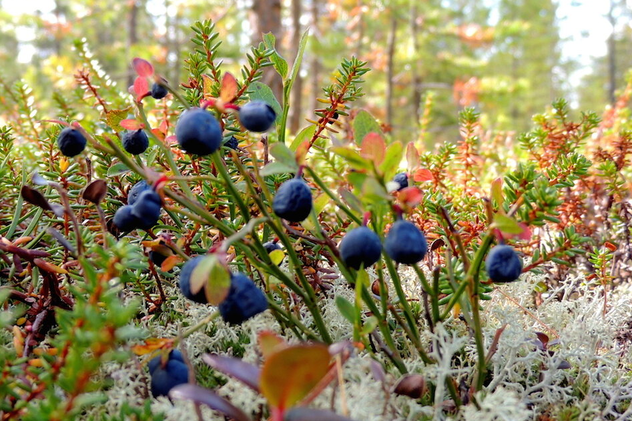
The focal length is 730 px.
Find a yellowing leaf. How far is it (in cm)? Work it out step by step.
Pixel: (292, 373)
Edges: (264, 395), (326, 347)
Size in pixels = √((326 - 264)² + (395 - 347)²) = 78 px
Physical size ≈ 1.2 cm
Depth = focal length × physical size / size in pixels = 730 × 1.2 / 78 = 11.2 cm
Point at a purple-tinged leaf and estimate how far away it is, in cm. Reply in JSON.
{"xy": [213, 403], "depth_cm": 11.9}
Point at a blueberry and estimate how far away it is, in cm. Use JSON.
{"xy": [242, 301], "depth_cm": 13.8}
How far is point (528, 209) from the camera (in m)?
0.145
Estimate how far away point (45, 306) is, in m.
0.178
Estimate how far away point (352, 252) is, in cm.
13.5
